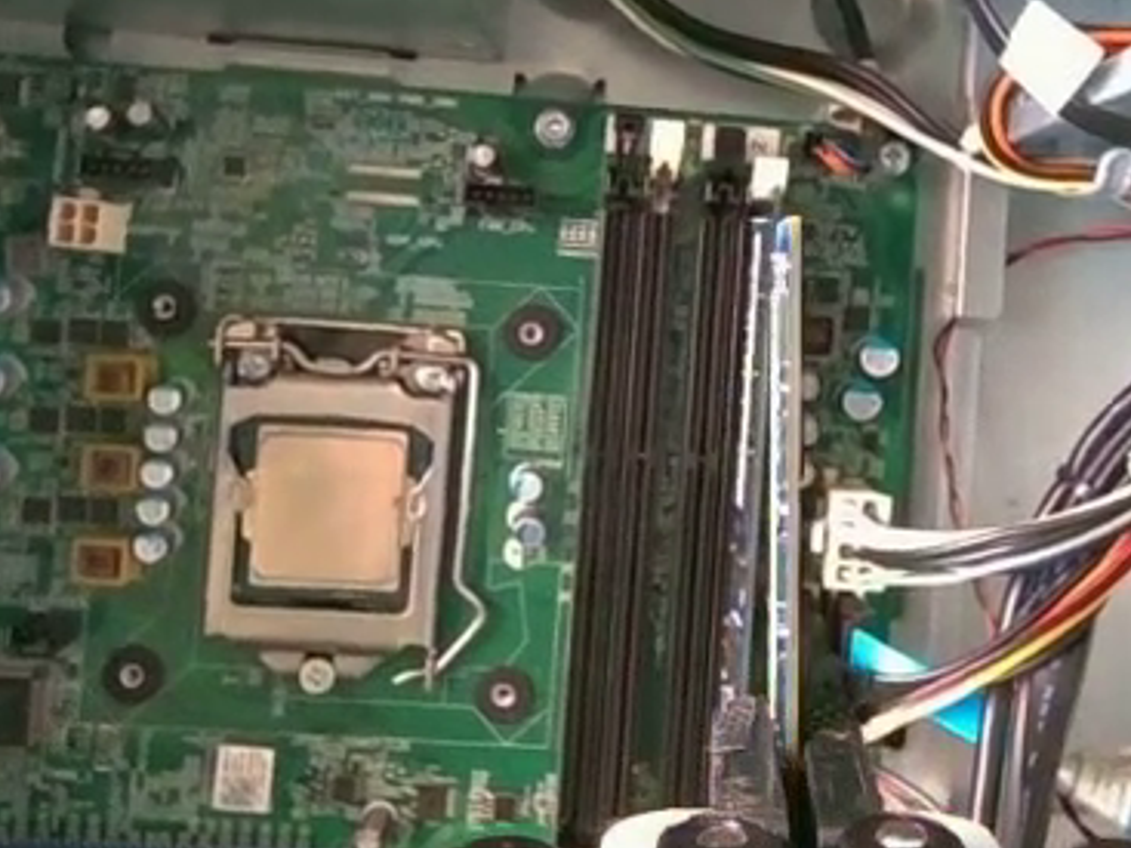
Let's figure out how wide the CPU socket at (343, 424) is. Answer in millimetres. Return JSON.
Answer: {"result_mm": 51}
